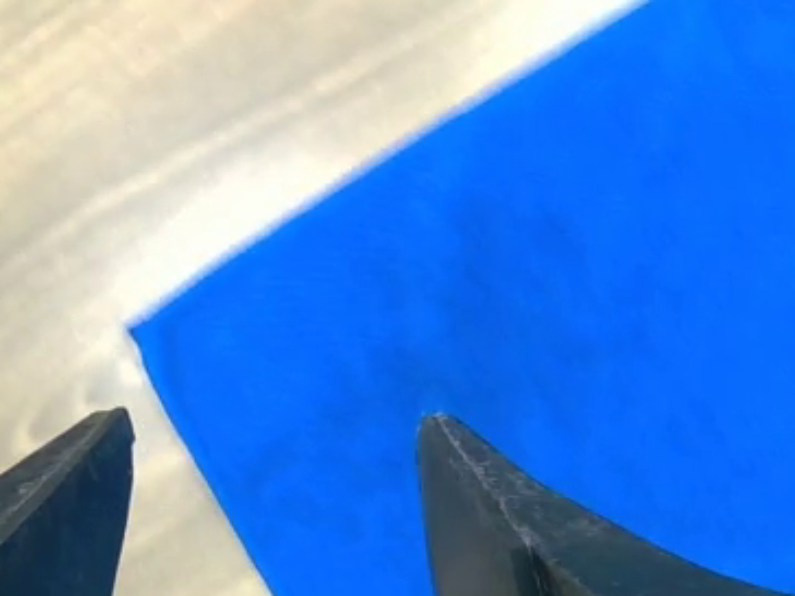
What's the left-right separation from the fingertips to the blue cloth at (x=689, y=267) in mm? Tell me briefly.
Answer:
From here, 141 mm right.
From the fingertips, how far forward (along the gripper axis) is the blue cloth in mm? Tell me briefly.
Answer:
Around 125 mm to go.
